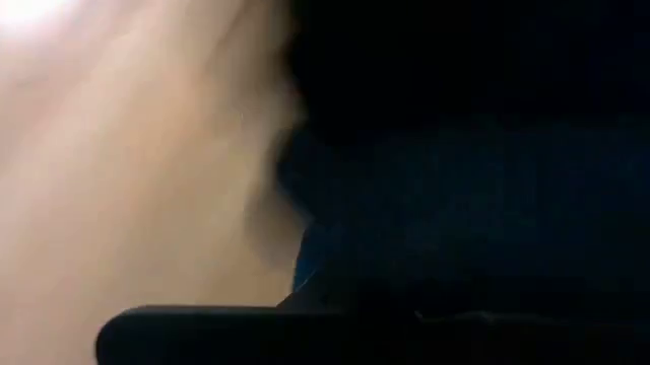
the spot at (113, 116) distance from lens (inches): 6
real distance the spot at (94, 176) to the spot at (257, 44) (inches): 4
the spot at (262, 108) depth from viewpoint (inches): 6
